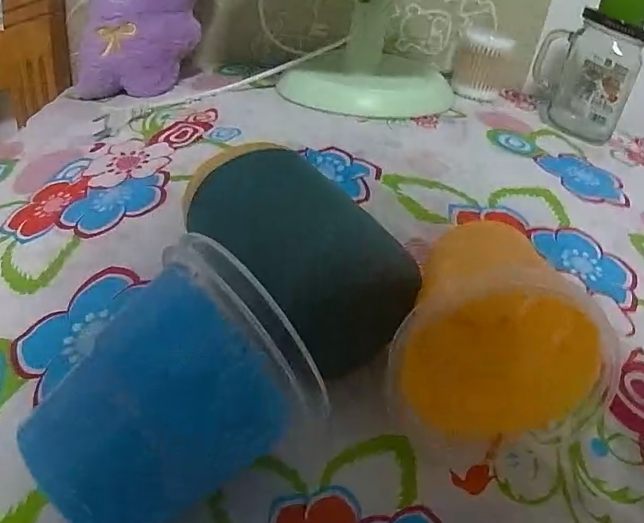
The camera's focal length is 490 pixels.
(1) Depth to the cotton-swab pot at 480,64, please.
1. 20.3 cm
2. 48.0 cm
3. 31.3 cm
Solution: 2.
(2) Note to self: check how much farther the dark teal cup at 301,259 is from the camera than the blue cup at 154,401.
1. 3.0 cm
2. 0.8 cm
3. 1.6 cm
4. 5.9 cm
Solution: 4.
(3) From where this photo was taken, how far away is the green lid at 627,1?
1. 67.9 cm
2. 36.5 cm
3. 126.1 cm
4. 19.7 cm
Solution: 2.
(4) How much farther from the viewer is the point at 635,117 than the orange cup at 503,342?
1. 70.3 cm
2. 41.4 cm
3. 203.2 cm
4. 119.5 cm
Solution: 2.
(5) How far do you reckon the dark teal cup at 301,259 is from the blue cup at 154,401?
1. 7.7 cm
2. 4.9 cm
3. 3.1 cm
4. 2.0 cm
Solution: 1.
(6) Does the point at 423,424 sit beyond the 10 cm mark from the camera?
1. No
2. Yes
Solution: 2.
(7) Would you say the point at 422,250 lies more than 20 cm from where the camera is?
1. No
2. Yes
Solution: 2.
